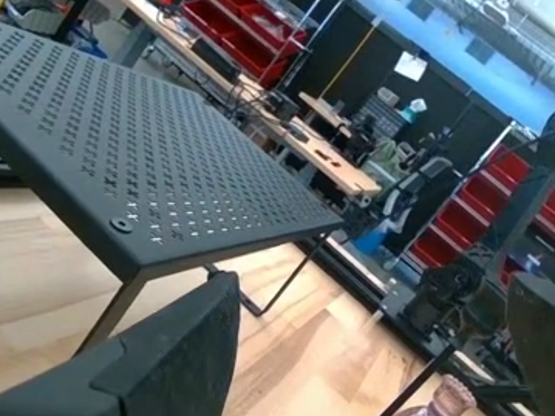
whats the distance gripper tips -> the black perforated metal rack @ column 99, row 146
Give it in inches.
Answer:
approx. 8.4 inches
